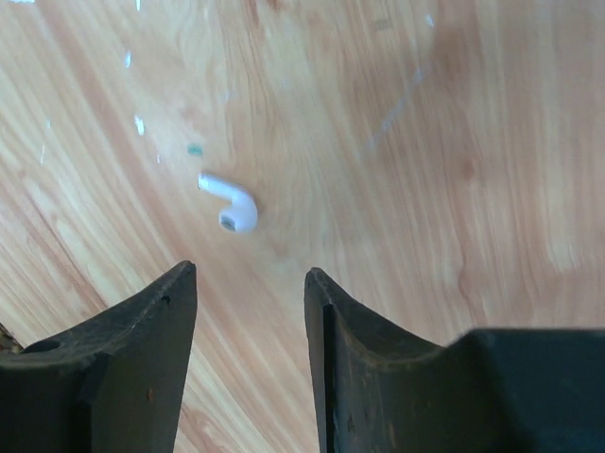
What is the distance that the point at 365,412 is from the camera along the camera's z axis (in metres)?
0.060

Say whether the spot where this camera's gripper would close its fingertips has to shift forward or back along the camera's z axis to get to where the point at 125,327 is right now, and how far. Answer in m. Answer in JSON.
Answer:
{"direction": "back", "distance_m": 0.062}

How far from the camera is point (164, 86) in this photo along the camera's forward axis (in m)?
0.158

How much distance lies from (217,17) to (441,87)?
8.9cm

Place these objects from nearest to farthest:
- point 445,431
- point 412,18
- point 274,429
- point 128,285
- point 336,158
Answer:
1. point 445,431
2. point 412,18
3. point 336,158
4. point 128,285
5. point 274,429

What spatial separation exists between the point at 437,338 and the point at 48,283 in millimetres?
212

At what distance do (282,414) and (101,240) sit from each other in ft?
0.515

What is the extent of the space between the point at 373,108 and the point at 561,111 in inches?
2.87

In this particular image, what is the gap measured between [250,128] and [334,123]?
35mm

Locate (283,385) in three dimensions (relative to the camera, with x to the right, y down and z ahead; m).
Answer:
(-0.012, 0.096, 0.245)

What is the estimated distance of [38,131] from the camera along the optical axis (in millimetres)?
166

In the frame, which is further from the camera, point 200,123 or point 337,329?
point 200,123

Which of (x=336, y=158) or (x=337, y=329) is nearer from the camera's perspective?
(x=337, y=329)

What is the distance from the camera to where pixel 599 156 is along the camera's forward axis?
0.177 m

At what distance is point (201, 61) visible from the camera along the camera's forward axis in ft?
0.506

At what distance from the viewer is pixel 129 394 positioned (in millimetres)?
73

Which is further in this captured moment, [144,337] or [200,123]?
[200,123]

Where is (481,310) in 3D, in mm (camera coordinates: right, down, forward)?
(91, 43, 217)

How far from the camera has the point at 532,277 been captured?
20.8 centimetres

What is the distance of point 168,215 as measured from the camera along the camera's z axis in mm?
187

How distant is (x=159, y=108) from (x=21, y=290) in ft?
0.441

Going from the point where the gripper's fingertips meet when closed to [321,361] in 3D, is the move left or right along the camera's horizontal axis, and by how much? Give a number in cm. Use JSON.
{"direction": "right", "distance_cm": 2.4}

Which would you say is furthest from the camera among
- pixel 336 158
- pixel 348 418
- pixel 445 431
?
pixel 336 158

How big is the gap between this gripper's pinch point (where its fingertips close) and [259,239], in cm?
4.7

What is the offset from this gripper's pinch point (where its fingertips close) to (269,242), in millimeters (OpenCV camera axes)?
(4, -10, 47)

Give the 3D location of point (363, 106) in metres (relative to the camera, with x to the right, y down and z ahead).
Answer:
(0.024, -0.048, 0.164)

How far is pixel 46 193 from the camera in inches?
7.09
